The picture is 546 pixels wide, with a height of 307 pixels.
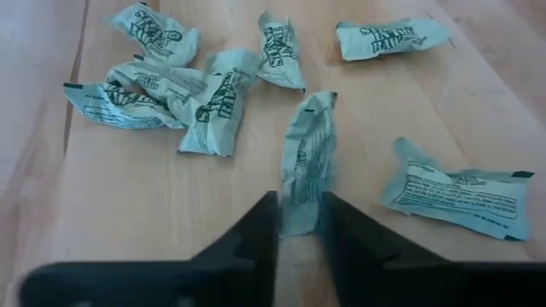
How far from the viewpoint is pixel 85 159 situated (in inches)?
4.72

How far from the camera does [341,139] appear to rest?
12.6cm

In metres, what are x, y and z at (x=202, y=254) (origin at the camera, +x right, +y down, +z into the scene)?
(-0.016, 0.022, 0.061)

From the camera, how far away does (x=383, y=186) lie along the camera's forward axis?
0.115m

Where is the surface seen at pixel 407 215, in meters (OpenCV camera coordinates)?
(0.052, 0.023, 0.109)

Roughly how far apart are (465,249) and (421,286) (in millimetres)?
77

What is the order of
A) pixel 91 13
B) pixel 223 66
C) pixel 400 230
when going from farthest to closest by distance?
pixel 91 13 → pixel 223 66 → pixel 400 230

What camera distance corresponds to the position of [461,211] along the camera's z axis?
4.10 inches

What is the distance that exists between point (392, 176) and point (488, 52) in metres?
0.106

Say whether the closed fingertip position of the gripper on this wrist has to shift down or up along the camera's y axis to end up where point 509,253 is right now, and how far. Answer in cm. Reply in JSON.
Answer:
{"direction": "down", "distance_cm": 1.7}

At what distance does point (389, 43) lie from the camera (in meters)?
0.145

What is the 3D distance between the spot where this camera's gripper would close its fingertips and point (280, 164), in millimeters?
20

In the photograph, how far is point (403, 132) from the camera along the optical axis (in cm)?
12.8

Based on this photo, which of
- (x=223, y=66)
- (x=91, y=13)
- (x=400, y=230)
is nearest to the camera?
(x=400, y=230)

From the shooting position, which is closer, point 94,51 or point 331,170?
point 331,170

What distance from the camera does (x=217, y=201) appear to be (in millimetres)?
111

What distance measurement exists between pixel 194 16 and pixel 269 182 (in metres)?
0.119

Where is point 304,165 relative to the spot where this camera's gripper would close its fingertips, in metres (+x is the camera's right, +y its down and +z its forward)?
(0.000, -0.016, -0.013)

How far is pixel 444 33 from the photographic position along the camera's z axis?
0.477 ft

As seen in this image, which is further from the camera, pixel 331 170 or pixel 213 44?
pixel 213 44

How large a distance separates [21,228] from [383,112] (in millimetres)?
160

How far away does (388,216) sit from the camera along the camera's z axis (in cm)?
10.8

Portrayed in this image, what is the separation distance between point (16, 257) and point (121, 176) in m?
0.044

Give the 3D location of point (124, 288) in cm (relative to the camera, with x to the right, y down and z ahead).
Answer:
(-1.9, 1.7, 3.5)

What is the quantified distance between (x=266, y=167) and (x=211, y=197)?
2.6 cm

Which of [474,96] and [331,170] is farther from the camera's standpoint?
[474,96]

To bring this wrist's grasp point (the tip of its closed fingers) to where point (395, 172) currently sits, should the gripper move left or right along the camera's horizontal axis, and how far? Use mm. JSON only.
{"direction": "right", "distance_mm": 41}
